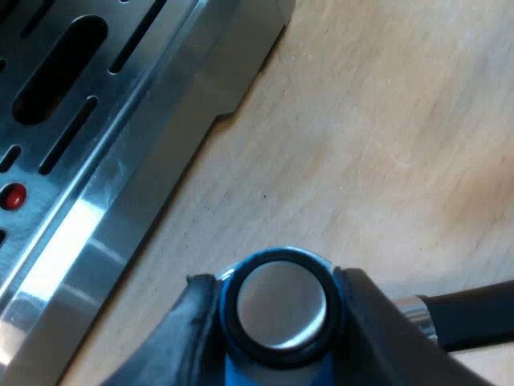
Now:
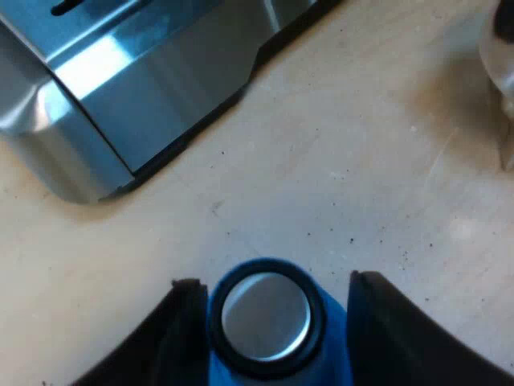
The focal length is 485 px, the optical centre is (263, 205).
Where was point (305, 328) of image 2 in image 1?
moved
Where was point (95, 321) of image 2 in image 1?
out of view
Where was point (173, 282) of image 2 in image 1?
on the gripper
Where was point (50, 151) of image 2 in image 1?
out of view
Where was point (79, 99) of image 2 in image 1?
out of view
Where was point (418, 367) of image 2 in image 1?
on the gripper
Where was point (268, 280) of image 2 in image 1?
moved
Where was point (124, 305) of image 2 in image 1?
out of view
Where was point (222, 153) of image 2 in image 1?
out of view
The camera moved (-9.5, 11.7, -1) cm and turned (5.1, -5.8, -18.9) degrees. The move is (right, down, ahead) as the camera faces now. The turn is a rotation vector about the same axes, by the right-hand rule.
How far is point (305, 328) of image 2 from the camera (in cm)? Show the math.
Match in image 1: it moved, so can't triangulate
Depth by eye ≈ 9.6 cm
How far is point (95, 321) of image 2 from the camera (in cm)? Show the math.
Match in image 1: out of view, so can't triangulate
Depth by eye ≈ 16.8 cm
